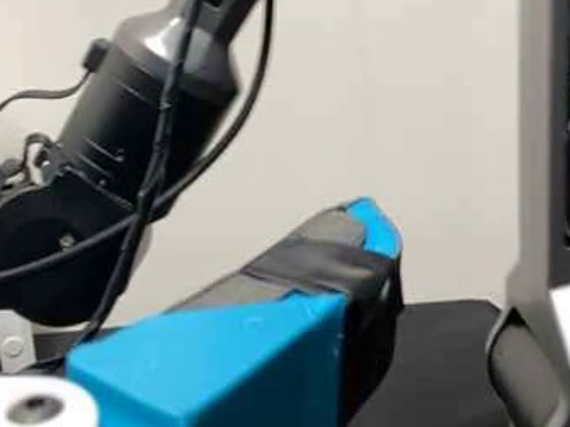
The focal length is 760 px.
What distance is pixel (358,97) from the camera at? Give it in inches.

28.2 in

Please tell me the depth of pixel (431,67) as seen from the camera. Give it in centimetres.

71.0 cm

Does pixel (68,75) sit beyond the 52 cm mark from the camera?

yep

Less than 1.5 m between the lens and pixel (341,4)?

yep

